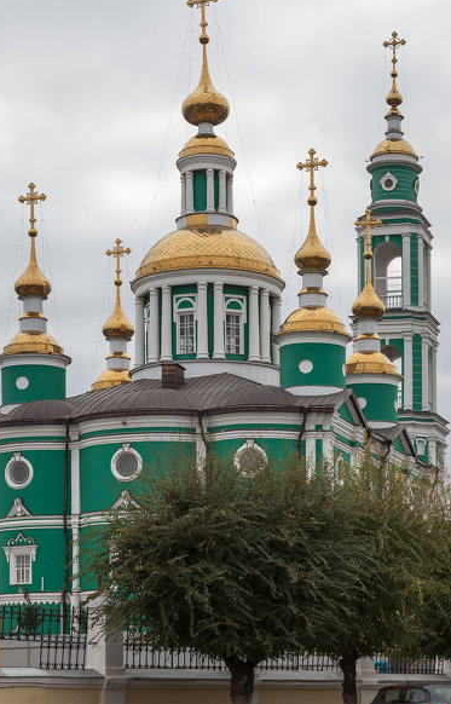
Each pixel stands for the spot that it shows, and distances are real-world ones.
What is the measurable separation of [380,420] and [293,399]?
992cm

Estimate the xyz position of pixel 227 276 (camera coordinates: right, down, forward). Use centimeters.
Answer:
(9, -279, 5226)

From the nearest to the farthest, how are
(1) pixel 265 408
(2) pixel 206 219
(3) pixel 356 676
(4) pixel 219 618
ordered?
(4) pixel 219 618, (3) pixel 356 676, (1) pixel 265 408, (2) pixel 206 219

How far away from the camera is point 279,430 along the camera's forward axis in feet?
148

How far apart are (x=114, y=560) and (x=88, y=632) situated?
2065 millimetres

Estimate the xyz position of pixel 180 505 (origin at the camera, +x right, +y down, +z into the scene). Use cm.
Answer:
(-68, 233, 2146)

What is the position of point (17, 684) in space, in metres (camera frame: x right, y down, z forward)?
(-3.06, 4.89, 20.73)

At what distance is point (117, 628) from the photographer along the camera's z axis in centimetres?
2156

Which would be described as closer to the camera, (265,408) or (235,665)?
(235,665)

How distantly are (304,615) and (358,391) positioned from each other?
34391 mm

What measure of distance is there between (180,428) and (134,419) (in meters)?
1.54

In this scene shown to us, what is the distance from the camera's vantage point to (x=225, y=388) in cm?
4787

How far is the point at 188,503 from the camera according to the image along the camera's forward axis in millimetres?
21473

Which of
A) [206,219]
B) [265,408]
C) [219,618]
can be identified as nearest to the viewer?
[219,618]

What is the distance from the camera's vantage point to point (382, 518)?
24.0 m

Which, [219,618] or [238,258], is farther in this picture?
[238,258]

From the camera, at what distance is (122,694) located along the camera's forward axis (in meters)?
22.8

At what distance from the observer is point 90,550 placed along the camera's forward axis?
22.7 metres

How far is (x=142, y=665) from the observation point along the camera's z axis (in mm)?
23510

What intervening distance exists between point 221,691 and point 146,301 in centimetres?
3121

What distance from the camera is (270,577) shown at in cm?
2099

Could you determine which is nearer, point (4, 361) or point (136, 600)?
point (136, 600)

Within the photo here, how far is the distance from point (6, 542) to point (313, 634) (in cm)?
2826
